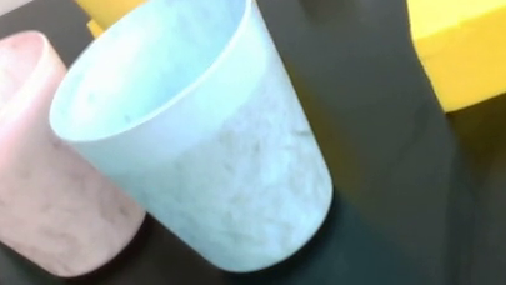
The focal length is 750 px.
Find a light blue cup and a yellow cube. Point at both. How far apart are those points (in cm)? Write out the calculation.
Light blue cup: pixel (179, 103), depth ~ 19.9 cm
Yellow cube: pixel (470, 38), depth ~ 23.6 cm
Offset across the image ~ 9.0 cm
Depth offset = 23.6 - 19.9 = 3.7 cm
Straight-line distance = sqrt(offset across the image**2 + depth offset**2) = sqrt(9.0**2 + 3.7**2) = 9.7 cm
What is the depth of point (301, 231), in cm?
24.6
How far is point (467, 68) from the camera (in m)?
0.24
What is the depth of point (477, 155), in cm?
23.9
